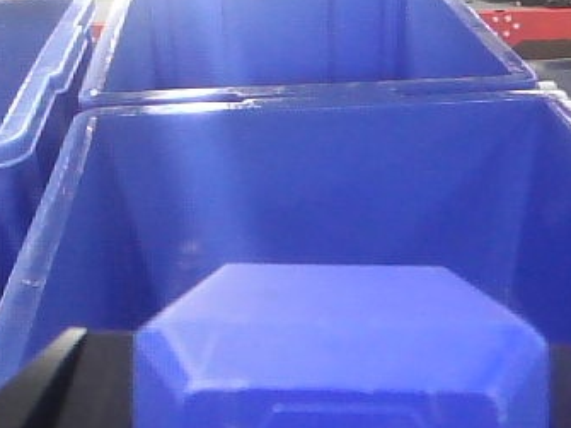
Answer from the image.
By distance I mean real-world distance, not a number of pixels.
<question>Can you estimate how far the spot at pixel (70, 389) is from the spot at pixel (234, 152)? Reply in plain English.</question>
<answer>The spot at pixel (70, 389) lies at a distance from the spot at pixel (234, 152) of about 517 mm.</answer>
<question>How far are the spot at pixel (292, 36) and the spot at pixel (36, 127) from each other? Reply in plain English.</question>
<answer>The spot at pixel (292, 36) and the spot at pixel (36, 127) sit about 528 mm from each other.</answer>
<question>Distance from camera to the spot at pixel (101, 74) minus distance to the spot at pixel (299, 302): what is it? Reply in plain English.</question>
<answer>The spot at pixel (101, 74) sits deeper in the scene than the spot at pixel (299, 302), by 562 mm.</answer>
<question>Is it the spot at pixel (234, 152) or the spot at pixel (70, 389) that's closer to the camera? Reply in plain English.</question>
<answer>Of the spot at pixel (234, 152) and the spot at pixel (70, 389), nearest the camera position is the spot at pixel (70, 389).</answer>
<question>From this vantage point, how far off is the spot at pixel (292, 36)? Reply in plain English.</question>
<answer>The range from the camera to the spot at pixel (292, 36) is 1014 mm.</answer>
